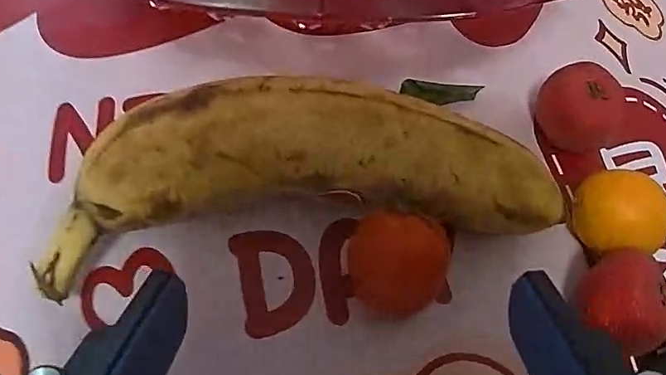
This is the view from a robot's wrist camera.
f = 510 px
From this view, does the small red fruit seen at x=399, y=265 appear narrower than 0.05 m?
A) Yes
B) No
A) Yes
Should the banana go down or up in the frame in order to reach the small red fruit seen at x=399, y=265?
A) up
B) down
B) down
